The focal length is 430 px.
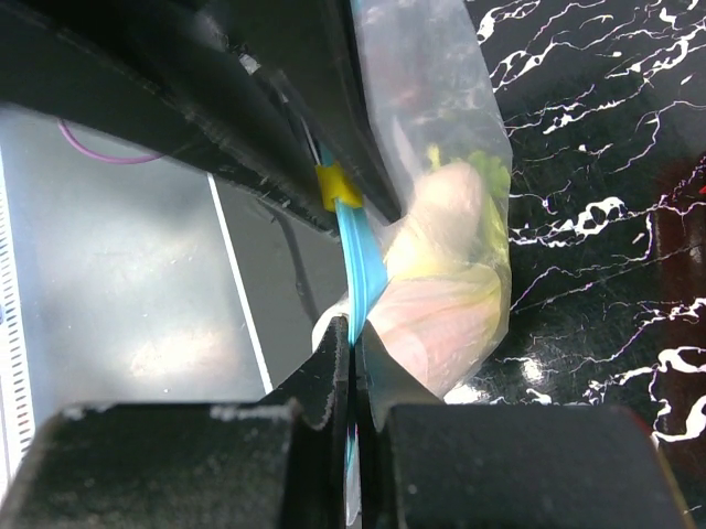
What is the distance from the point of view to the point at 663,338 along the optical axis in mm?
336

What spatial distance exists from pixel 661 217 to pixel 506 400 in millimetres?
197

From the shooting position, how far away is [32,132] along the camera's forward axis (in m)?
0.634

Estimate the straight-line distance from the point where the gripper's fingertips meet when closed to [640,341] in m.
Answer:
0.300

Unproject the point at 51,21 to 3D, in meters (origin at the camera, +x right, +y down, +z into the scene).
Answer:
(-0.043, -0.035, 0.061)

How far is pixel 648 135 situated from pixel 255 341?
412mm

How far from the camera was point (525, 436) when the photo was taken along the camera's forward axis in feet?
0.106

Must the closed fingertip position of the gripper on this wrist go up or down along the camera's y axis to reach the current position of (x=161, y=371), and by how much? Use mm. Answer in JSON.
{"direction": "down", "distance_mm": 98}

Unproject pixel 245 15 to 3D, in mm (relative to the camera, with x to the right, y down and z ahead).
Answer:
(-18, -41, 69)

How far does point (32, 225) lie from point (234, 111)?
67.5 cm

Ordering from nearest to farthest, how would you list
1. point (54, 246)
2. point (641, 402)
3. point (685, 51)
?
point (641, 402) < point (685, 51) < point (54, 246)

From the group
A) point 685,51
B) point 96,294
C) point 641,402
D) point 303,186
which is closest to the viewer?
point 303,186

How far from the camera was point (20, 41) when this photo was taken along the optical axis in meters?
0.062

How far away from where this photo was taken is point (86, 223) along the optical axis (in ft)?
1.858

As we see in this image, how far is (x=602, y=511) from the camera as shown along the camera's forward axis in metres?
0.029

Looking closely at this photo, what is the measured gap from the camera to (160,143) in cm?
8.5

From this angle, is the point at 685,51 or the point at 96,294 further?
the point at 96,294

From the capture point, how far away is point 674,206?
0.347m

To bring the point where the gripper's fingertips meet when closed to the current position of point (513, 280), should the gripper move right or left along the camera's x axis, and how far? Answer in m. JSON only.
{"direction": "right", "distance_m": 0.139}

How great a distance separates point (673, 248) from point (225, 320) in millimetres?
424

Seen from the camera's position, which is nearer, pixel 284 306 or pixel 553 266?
pixel 553 266

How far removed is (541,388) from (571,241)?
0.128 meters

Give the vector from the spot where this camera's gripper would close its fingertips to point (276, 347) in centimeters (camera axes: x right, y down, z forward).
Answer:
(-8.2, 6.1, 29.5)

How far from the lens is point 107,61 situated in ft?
0.220

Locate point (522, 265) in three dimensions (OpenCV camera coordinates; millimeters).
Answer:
(145, -4, 380)

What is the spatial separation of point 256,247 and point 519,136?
287 millimetres

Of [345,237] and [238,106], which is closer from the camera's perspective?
[238,106]
